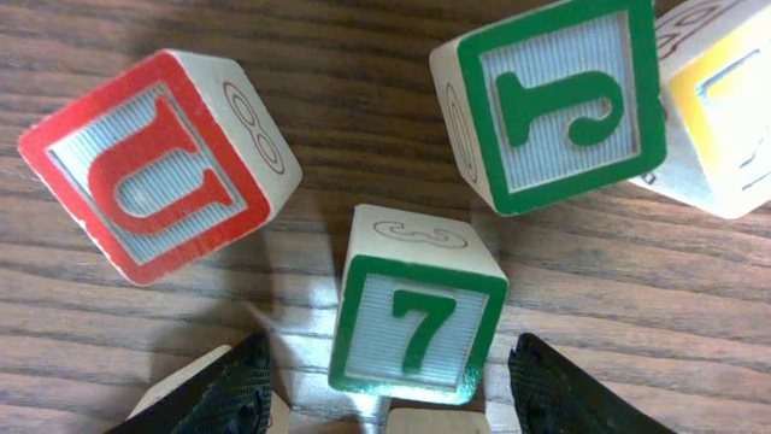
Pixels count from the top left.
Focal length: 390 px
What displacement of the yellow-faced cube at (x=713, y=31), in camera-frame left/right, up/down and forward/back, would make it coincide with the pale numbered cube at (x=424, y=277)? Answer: 4.6 centimeters to the left; 4.1 centimeters down; 0.7 centimeters forward
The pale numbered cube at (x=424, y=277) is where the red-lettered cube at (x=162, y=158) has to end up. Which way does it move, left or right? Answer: Right
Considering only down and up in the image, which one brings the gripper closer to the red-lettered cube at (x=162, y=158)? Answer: Up
